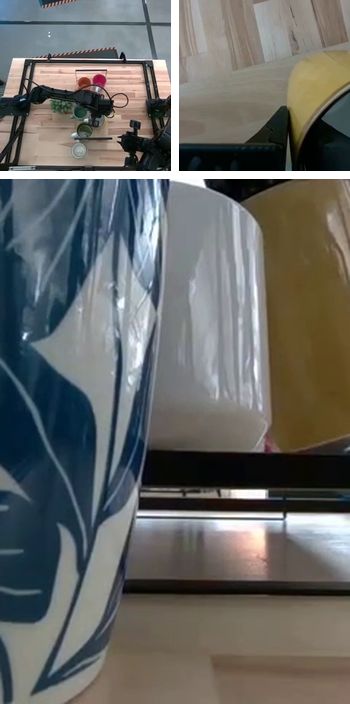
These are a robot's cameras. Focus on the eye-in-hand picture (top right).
1. Which is nearer in depth, the point at (255, 92) or the point at (259, 33)?
The point at (255, 92)
2. Depth estimate for the point at (206, 65), please. Round it. Say it as you would aloud.
Twenty-six centimetres
3. Of the two, the point at (225, 78) and the point at (288, 114), which is closest to the camera?
The point at (288, 114)
4. Is the point at (302, 135) or is the point at (278, 90) the farther one from the camera?
The point at (278, 90)
5. Distance, the point at (278, 90) to the point at (206, 65)? Round it. Say it as you would aloud.
Thirteen centimetres
6. How far would I have to move to get from the point at (259, 33) to the point at (255, 92) in a straight line? Round it. Say it as you would aloud.
Ten centimetres
